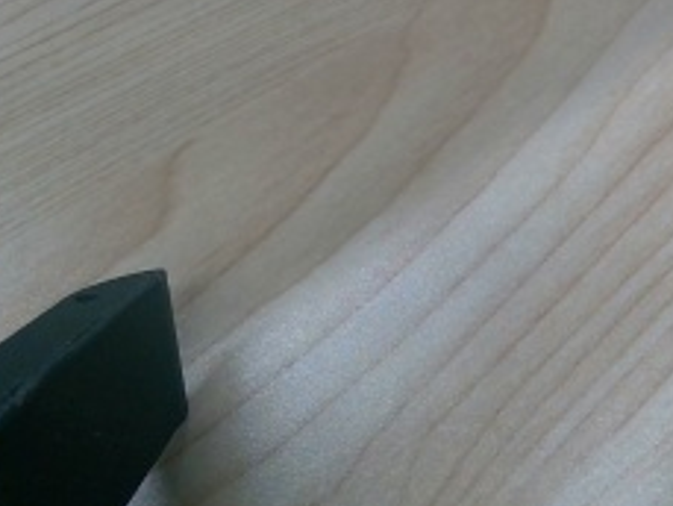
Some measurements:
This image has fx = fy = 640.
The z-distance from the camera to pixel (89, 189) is 12.2 centimeters.
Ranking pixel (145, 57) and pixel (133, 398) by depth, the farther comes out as pixel (145, 57).
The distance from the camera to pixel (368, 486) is 9.0 centimeters.
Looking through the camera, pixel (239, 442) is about 9.6 centimeters away.
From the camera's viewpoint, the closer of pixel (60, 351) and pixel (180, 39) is pixel (60, 351).
